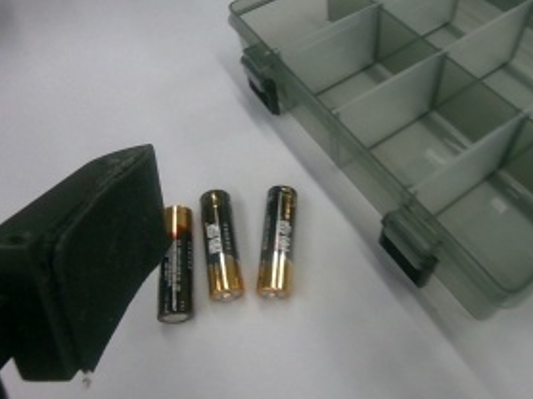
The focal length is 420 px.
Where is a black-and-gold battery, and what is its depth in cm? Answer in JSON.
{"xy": [225, 282], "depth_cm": 16.9}
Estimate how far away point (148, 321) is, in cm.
17.1
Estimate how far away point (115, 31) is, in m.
0.283
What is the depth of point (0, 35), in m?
0.287
